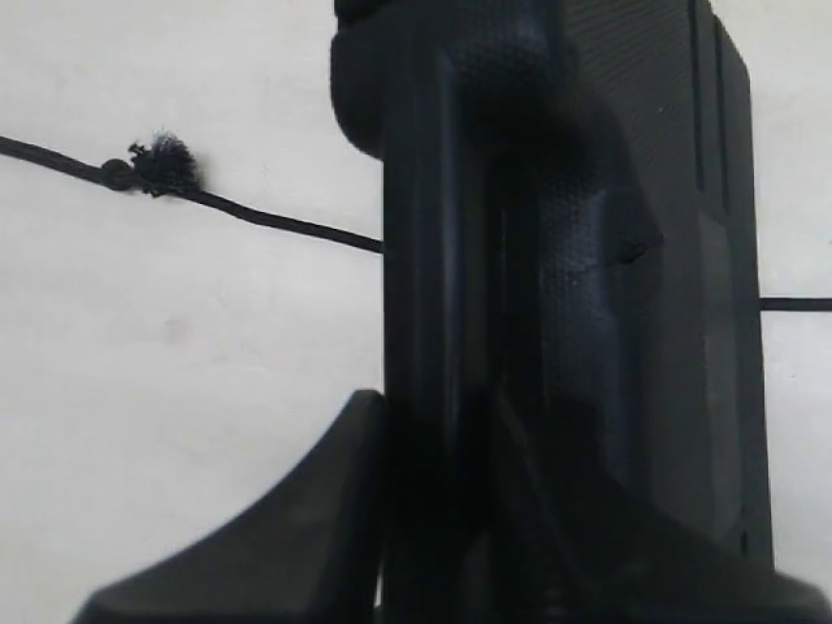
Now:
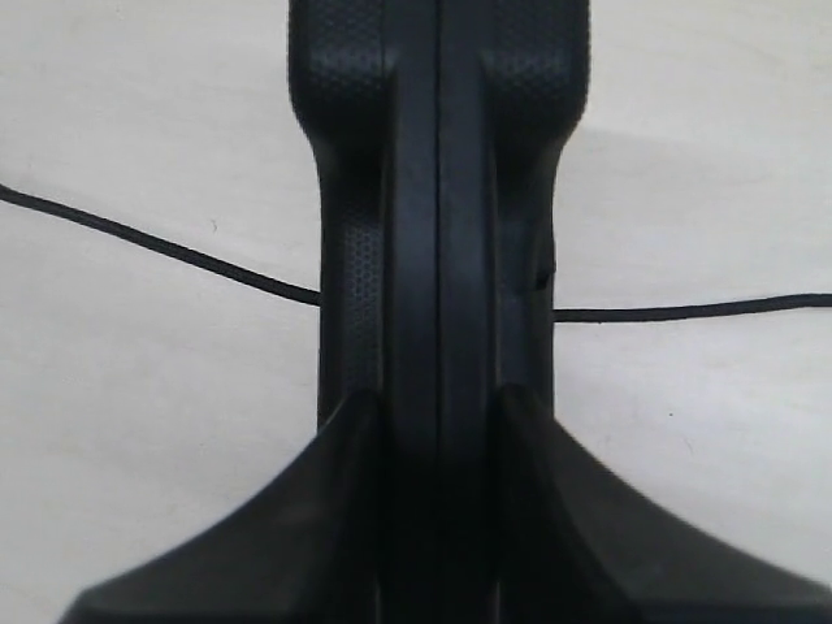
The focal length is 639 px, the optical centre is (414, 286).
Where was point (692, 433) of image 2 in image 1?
out of view
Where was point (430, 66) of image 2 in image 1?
moved
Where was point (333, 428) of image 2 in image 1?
on the gripper
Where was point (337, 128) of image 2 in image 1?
moved
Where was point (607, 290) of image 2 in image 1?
out of view
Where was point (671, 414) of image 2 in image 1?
out of view
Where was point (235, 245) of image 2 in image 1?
hidden
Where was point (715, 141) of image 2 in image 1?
out of view
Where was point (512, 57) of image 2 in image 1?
moved
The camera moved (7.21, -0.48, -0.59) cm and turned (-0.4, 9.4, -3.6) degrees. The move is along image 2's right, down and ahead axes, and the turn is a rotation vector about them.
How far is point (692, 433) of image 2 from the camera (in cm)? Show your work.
Match in image 1: out of view, so can't triangulate
Estimated depth ≈ 31.0 cm
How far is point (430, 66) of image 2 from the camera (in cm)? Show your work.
Match in image 1: it moved, so can't triangulate
Estimated depth ≈ 11.7 cm
